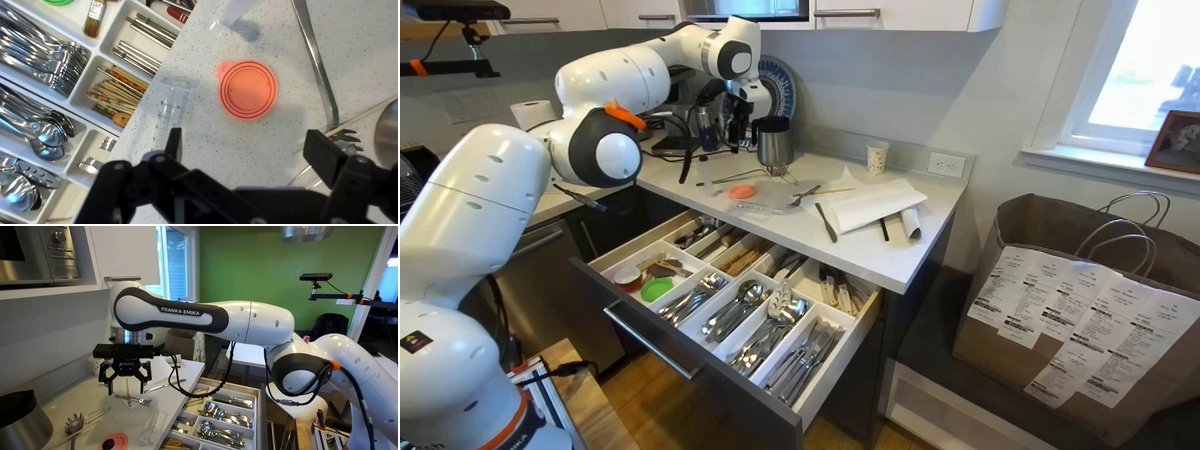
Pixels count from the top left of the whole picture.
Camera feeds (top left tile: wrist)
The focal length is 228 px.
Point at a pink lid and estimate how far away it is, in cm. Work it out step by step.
Pixel: (248, 90)
Opposite edges: (245, 60), (249, 120)
Span in pixels = sqrt((249 - 245)^2 + (120 - 60)^2) = 60 px
True span ≈ 9.1 cm
Distance from the camera = focal length * true span / span in pixels = 228 * 9.1 / 60 = 34.6 cm
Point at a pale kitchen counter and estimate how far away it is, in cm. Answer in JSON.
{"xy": [217, 156], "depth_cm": 36.6}
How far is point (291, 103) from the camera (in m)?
0.367
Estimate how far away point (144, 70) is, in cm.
47.4
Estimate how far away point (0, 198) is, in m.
0.459
